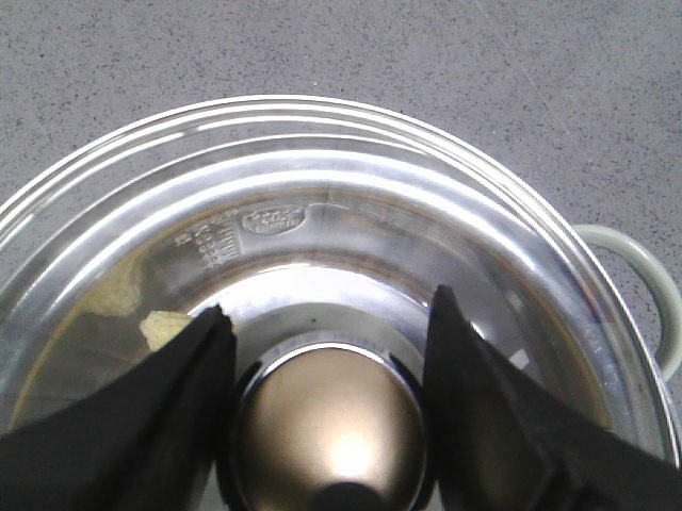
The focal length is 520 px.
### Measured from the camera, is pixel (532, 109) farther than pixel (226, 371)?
Yes

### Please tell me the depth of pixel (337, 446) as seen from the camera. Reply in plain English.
That's 94 mm.

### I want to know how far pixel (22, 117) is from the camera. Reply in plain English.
Roughly 357 mm.

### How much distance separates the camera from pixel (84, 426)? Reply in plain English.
I'd estimate 70 mm.

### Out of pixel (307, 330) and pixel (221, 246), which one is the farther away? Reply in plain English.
The more distant is pixel (221, 246).

